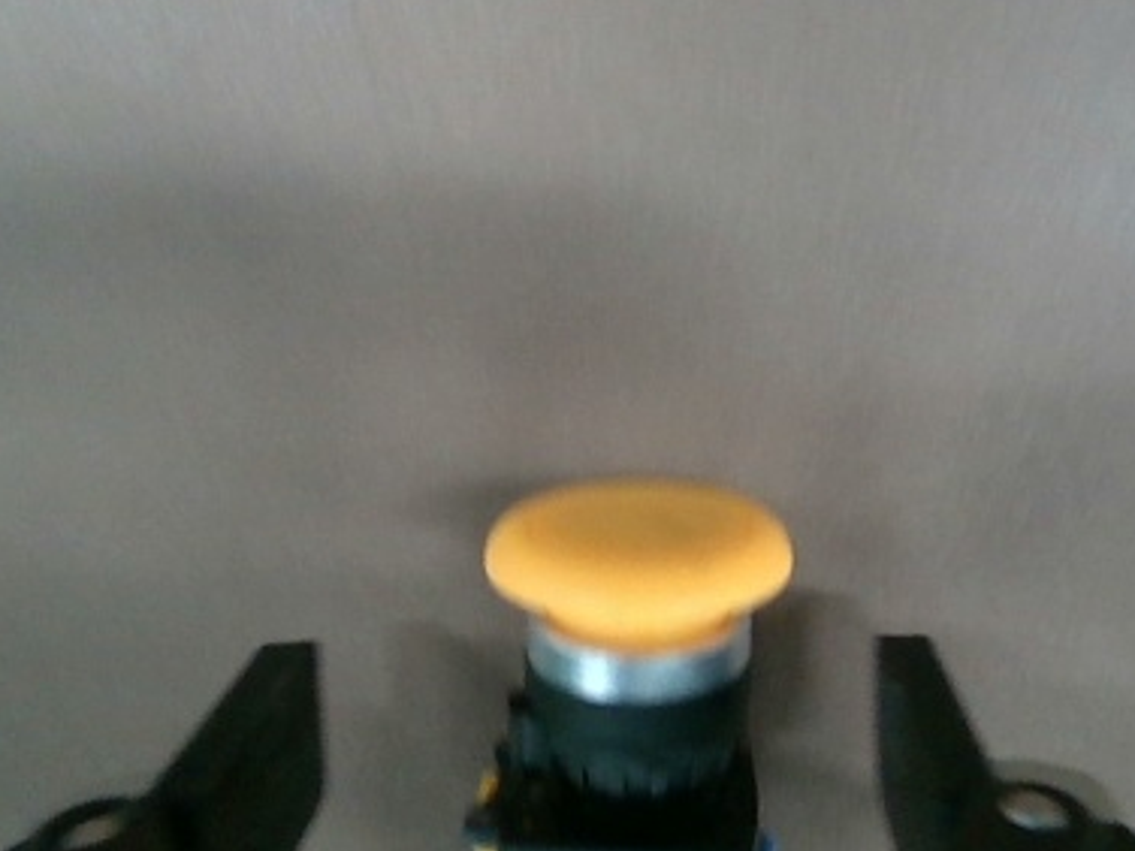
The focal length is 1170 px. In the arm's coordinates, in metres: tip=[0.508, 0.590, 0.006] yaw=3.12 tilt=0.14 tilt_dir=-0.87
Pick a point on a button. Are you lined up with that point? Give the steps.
Button: pixel (635, 553)
Going straight down, the gripper lands at: (597, 677)
Error right in the image ≈ 0.009 m
Error up in the image ≈ 0.023 m
Image right, in the arm's axes = (cos(yaw), sin(yaw)) = (cos(3.12), sin(3.12)) = (-1.000, 0.022)
Image up, in the arm's axes = (-sin(yaw), cos(yaw)) = (-0.022, -1.000)
Move = error right × image right + error up × image up = 0.009 × (-1.000, 0.022) + 0.023 × (-0.022, -1.000) = (-0.010, -0.023) m
New position = tip + move = (0.508, 0.590) + (-0.010, -0.023) = (0.498, 0.567) m
Distance to move = √((-0.010)² + (-0.023)²) = 0.025 m
Lined up (within 0.02 m)? 0.025 ≥ 0.02, so no
